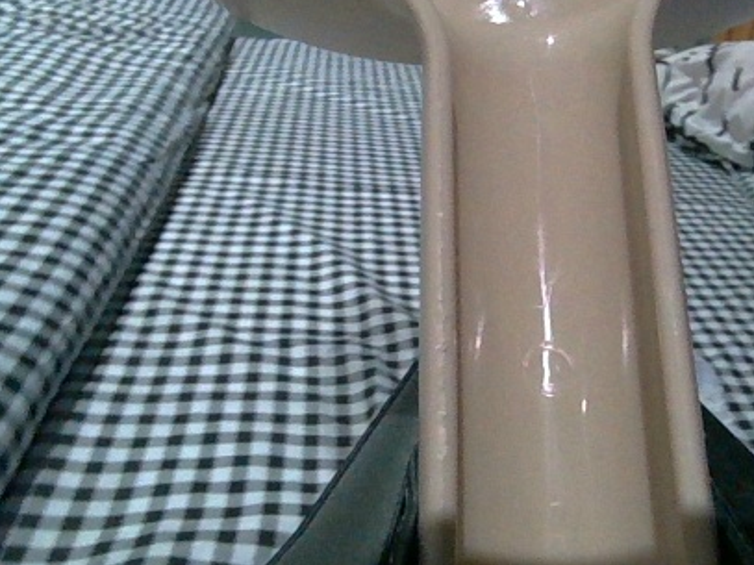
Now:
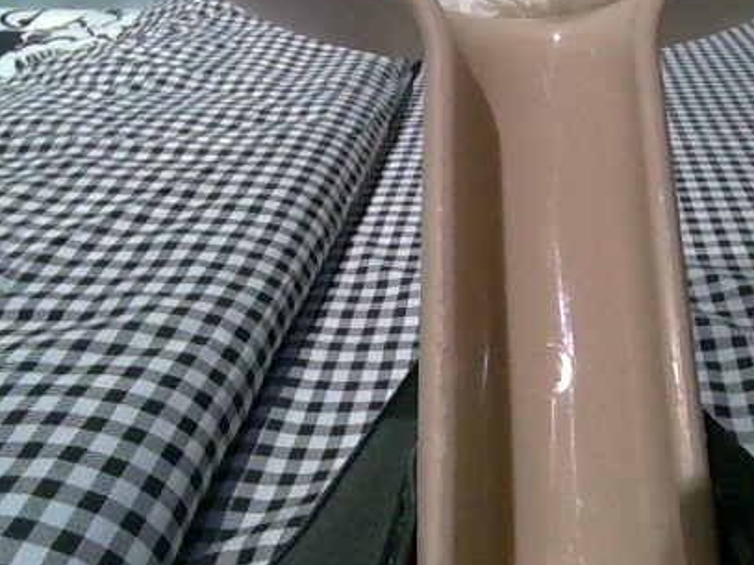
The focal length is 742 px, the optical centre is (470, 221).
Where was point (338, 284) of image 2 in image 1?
[123, 327]
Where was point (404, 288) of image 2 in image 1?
[201, 333]
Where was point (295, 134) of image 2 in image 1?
[79, 157]
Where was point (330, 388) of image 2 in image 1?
[114, 443]
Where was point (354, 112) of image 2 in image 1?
[147, 139]
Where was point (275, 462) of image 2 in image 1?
[44, 532]
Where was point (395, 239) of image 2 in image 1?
[189, 280]
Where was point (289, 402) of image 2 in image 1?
[63, 461]
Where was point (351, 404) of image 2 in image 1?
[138, 462]
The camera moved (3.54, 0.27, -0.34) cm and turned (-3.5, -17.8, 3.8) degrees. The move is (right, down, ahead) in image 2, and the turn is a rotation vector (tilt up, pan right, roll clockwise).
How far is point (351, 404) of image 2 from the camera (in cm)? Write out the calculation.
Same point in image 1: (138, 462)
Lens distortion: small
Without the rotation = (138, 462) rotated by (3.5, 17.8, -3.8) degrees = (404, 408)
Shift in x = 404 - 351 = 53 px
Pixels from centre = 404 - 470 = -66 px
Depth = (focal length * move right - pixels from centre * move ahead) / shift = (742 * 3.54 - (-66) * (-0.34)) / 53 = (2626.68 - 22.44) / 53 = 2604.24 / 53 = 49.1 cm
